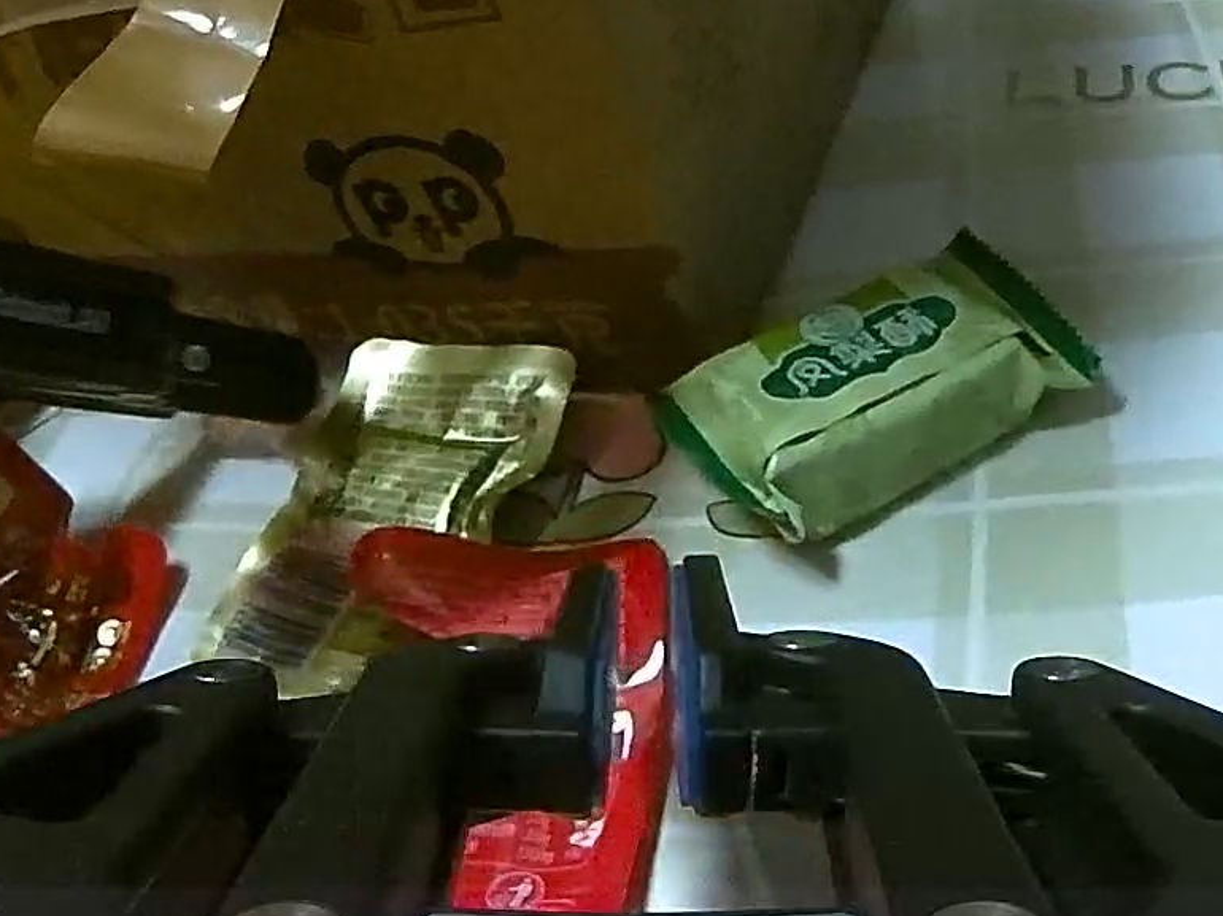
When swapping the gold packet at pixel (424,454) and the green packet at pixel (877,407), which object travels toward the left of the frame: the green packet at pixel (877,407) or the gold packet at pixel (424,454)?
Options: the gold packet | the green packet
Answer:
the green packet
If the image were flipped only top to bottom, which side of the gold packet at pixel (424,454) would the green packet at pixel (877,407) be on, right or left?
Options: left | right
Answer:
right
